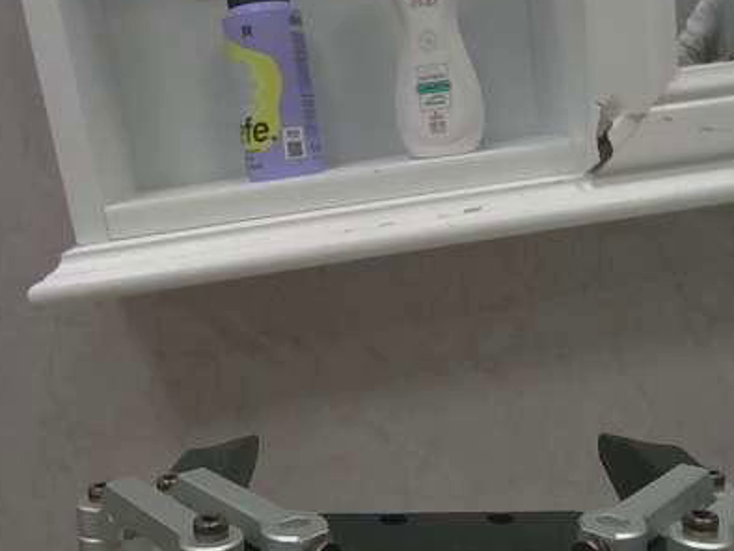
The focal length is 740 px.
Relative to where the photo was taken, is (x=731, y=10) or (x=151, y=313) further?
(x=151, y=313)

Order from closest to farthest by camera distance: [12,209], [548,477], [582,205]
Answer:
1. [582,205]
2. [12,209]
3. [548,477]

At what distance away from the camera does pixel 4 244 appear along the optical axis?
47.0 cm

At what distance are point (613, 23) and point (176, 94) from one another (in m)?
0.260

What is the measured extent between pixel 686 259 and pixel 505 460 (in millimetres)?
192

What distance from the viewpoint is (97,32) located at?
42.4 centimetres

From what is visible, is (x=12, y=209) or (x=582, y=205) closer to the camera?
(x=582, y=205)

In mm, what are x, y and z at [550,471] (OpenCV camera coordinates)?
(135, 145, 533)

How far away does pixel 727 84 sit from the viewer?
1.222ft

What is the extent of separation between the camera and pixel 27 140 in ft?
1.502

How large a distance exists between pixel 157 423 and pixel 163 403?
16 mm

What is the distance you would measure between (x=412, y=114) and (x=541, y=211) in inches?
3.46

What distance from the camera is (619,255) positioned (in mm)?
502

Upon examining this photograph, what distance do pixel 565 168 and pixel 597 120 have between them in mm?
31

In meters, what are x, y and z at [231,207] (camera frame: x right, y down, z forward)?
(-0.070, -0.035, 0.385)

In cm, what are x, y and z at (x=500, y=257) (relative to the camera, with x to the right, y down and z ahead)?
(9.0, -1.2, 49.6)

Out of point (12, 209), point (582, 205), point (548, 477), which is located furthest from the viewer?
point (548, 477)

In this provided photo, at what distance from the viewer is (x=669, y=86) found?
1.219ft

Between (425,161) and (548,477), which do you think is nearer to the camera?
(425,161)

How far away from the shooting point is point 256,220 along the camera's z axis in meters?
0.378

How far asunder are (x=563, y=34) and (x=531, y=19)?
6.0 cm

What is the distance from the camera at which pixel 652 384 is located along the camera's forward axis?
20.69 inches

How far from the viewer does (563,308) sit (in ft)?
1.663
